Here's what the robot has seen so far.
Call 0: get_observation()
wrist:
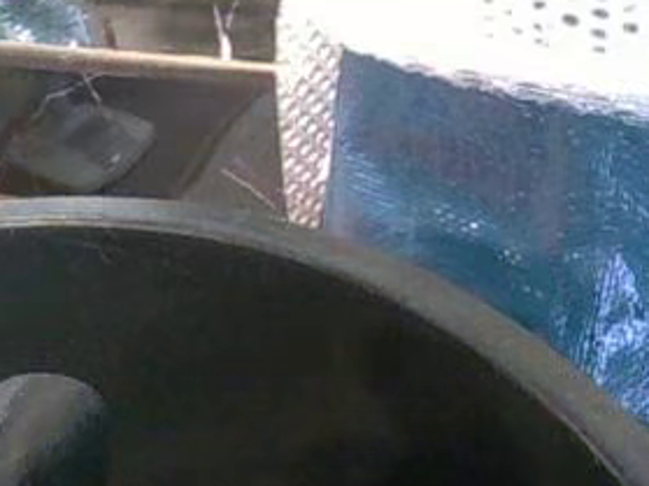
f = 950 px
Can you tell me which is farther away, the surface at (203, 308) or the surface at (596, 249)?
Probably the surface at (596, 249).
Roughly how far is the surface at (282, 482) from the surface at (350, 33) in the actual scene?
roughly 13.8 centimetres
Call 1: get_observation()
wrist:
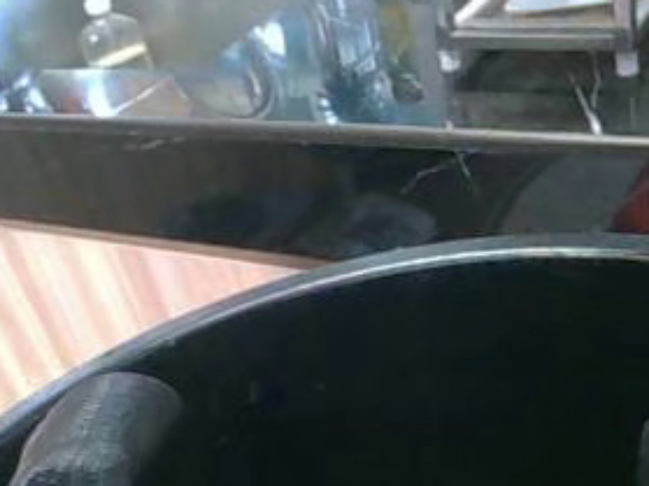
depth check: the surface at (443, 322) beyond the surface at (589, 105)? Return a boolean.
false
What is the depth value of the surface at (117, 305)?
The surface at (117, 305) sits about 81.1 centimetres away.
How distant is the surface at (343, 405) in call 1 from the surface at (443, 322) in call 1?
The distance is about 4.2 centimetres.
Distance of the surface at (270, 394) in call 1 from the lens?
I'd say 28.3 centimetres.
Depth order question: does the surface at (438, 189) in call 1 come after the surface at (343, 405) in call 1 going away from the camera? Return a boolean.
true
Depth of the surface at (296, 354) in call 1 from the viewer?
About 27.9 centimetres.
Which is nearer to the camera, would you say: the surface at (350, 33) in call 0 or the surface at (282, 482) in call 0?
The surface at (282, 482) in call 0 is closer to the camera.
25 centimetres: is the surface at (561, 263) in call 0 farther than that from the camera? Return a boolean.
true
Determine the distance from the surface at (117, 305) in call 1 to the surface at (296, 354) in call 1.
Just about 56.0 centimetres.
